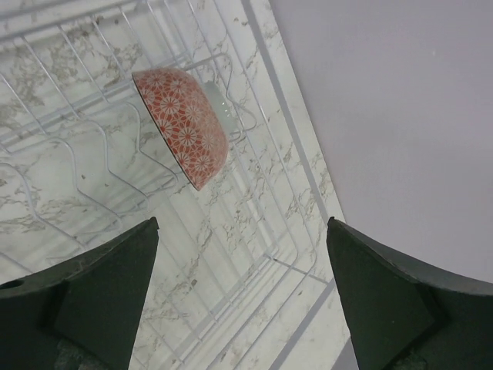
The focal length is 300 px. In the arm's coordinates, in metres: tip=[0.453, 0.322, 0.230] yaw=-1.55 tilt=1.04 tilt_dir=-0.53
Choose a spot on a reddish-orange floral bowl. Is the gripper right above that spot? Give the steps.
Reddish-orange floral bowl: pixel (175, 100)
Going straight down, the gripper lands at: (105, 200)
Offset right in the image ~ 0.015 m
Offset up in the image ~ 0.081 m
Image right, in the arm's axes = (cos(yaw), sin(yaw)) = (cos(-1.55), sin(-1.55)) = (0.021, -1.000)
Image up, in the arm's axes = (-sin(yaw), cos(yaw)) = (1.000, 0.021)
Move = offset right * image right + offset up * image up = 0.015 * (0.021, -1.000) + 0.081 * (1.000, 0.021) = (0.081, -0.013) m
Goal = tip + move = (0.453, 0.322) + (0.081, -0.013) = (0.534, 0.309) m
Length of the move = sqrt(0.081**2 + (-0.013)**2) = 0.082 m
Lined up (within 0.02 m)? 0.082 >= 0.02, so no
